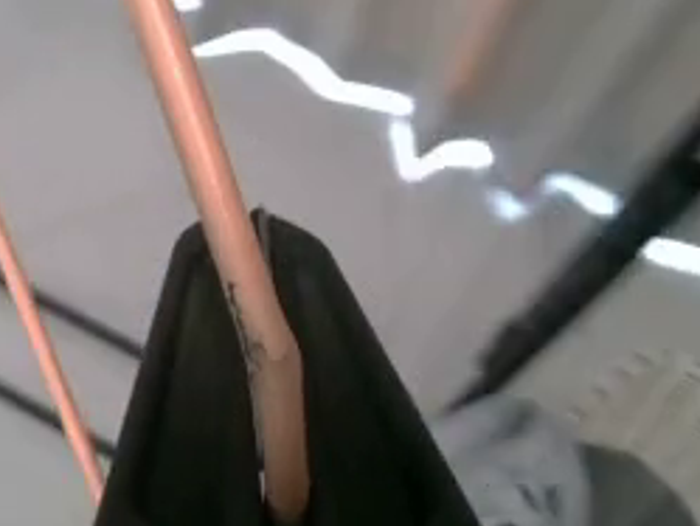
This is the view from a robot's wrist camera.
> Estimate depth: point column 265, row 32. Measure in metres. Answer in a sentence.
In camera coordinates, point column 265, row 32 has a depth of 1.56 m.
> Estimate the distance between the camera and point column 484, row 198. Measure in metres. Answer in a sentence.
The distance from the camera to point column 484, row 198 is 1.55 m.
> Order point column 600, row 251 and point column 358, row 4 by distance to the camera: which is closest? Answer in a sentence.
Weighing point column 600, row 251 against point column 358, row 4 for camera distance, the nearer is point column 600, row 251.
> For my depth test, please say which of point column 392, row 189 and point column 673, row 40 is the farther object. Answer in a sentence.
Of point column 392, row 189 and point column 673, row 40, the more distant from the viewpoint is point column 392, row 189.
